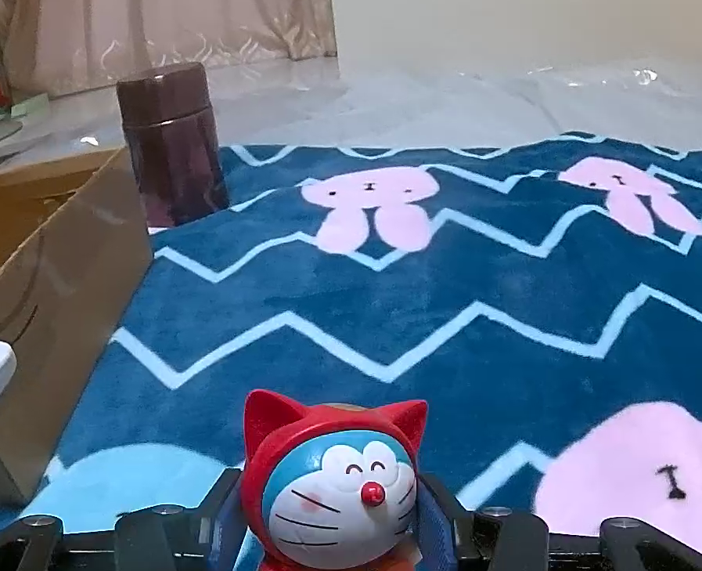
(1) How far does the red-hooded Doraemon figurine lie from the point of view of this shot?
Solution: 11.1 centimeters.
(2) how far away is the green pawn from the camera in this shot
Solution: There isn't a green pawn in this view.
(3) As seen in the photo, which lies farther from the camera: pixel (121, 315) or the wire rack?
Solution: I can't answer that: there isn't a wire rack in the photo.
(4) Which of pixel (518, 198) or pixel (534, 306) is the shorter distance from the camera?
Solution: Pixel (534, 306).
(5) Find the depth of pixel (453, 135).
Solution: 89.0 centimeters.
